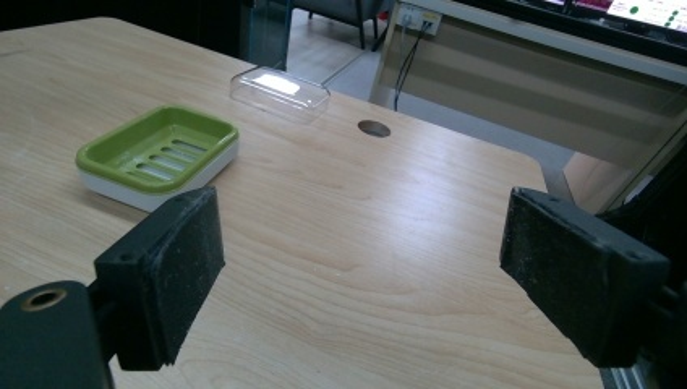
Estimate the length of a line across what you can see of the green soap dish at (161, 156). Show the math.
True size ≈ 13.8 cm
Edges: (93, 190), (226, 123)
Apparent size = √((226 − 93)² + (190 − 123)²) = 149 px
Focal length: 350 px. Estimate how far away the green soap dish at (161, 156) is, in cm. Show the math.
Distance = focal length × true size ÷ apparent size = 350 × 13.8 ÷ 149 = 32.4 cm
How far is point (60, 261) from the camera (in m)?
0.247
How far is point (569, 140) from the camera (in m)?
1.458
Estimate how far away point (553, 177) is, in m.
2.036
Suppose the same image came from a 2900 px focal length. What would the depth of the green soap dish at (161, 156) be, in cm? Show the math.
Distance = focal length × true size ÷ apparent size = 2900 × 13.8 ÷ 149 = 268.6 cm
